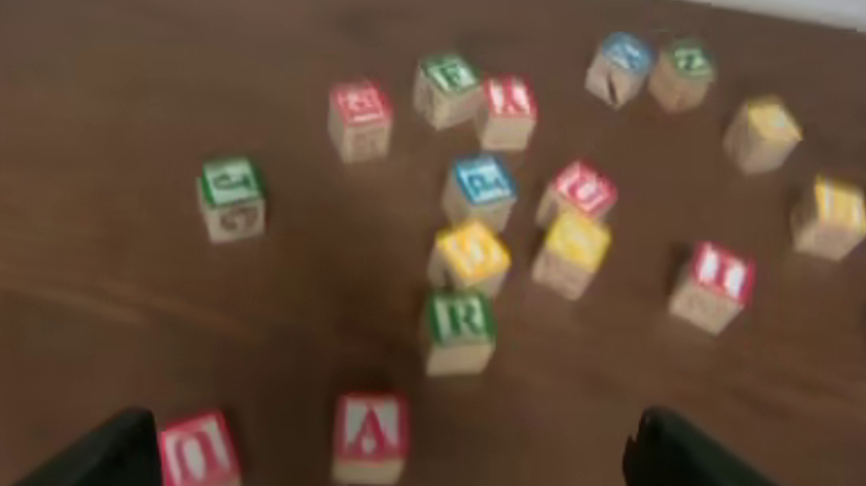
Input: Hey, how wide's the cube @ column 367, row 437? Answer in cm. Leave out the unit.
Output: 3.2
